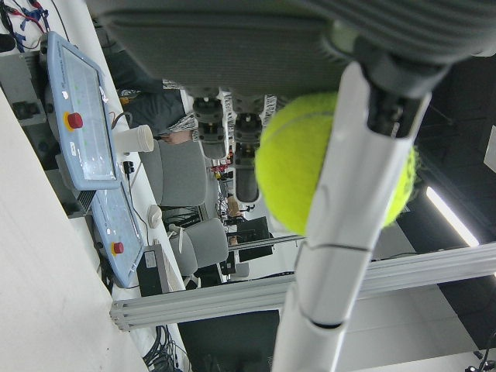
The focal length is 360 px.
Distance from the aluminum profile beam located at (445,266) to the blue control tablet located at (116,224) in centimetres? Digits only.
76.9
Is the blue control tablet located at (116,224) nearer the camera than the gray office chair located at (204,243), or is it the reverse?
blue control tablet
